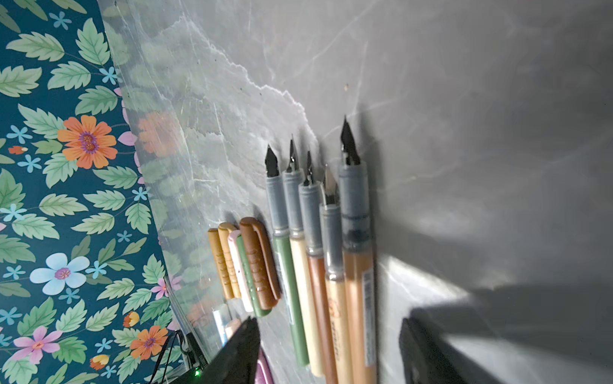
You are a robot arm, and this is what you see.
(1) Estimate the camera's range to the point at column 80, row 330.
(A) 24.2 centimetres (B) 65.6 centimetres (C) 39.8 centimetres
Solution: (B) 65.6 centimetres
(2) In three-dimensional space, how far apart are the point at column 113, row 74 and the point at column 139, row 17?
(A) 9.4 centimetres (B) 78.1 centimetres (C) 19.0 centimetres (D) 38.6 centimetres
Solution: (D) 38.6 centimetres
(3) Of the point at column 113, row 74 and the point at column 255, row 141, which is a longer way from the camera?
(A) the point at column 255, row 141 (B) the point at column 113, row 74
Solution: (B) the point at column 113, row 74
(4) Estimate the true distance between the point at column 80, row 330 and the point at column 304, row 110.
(A) 158.7 centimetres (B) 83.1 centimetres
Solution: (B) 83.1 centimetres
(5) How far away does the point at column 139, row 17 sit from the point where this was shot?
(A) 59.3 centimetres (B) 29.4 centimetres
Solution: (B) 29.4 centimetres
(6) Estimate how far from the lens the point at column 304, row 110 is.
(A) 11.5 centimetres (B) 8.1 centimetres (C) 16.4 centimetres
Solution: (A) 11.5 centimetres
(7) What's the distance between the point at column 255, row 141 and the point at column 189, row 220?
(A) 33.1 centimetres (B) 48.3 centimetres (C) 15.5 centimetres (D) 22.6 centimetres
Solution: (D) 22.6 centimetres
